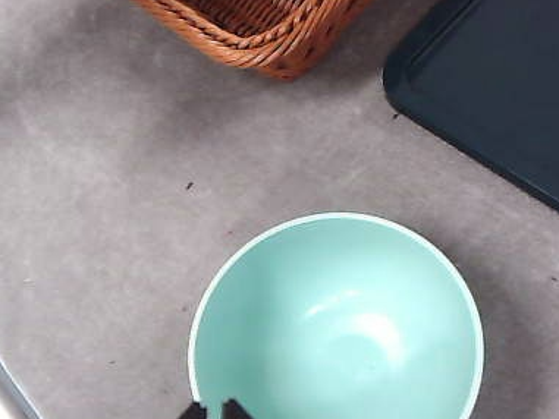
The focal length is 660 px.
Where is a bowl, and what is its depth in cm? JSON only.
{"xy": [338, 328], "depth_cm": 32.4}
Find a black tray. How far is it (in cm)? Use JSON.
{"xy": [537, 68], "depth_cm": 34.0}
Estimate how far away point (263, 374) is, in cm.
31.8
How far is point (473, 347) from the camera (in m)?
0.262
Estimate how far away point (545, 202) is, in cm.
31.3
